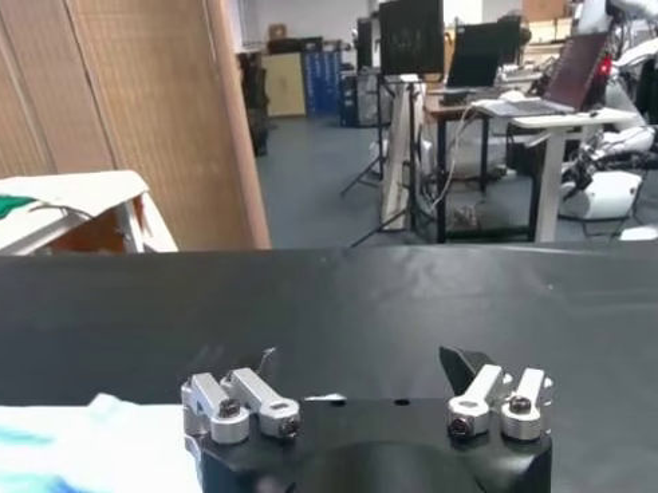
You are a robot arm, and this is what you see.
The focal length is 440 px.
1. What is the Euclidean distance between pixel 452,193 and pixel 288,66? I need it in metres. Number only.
4.20
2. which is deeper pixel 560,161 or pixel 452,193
pixel 452,193
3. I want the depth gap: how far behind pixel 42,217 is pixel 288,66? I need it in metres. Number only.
5.56
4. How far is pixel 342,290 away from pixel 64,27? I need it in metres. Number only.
1.71
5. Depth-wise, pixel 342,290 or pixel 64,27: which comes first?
pixel 342,290
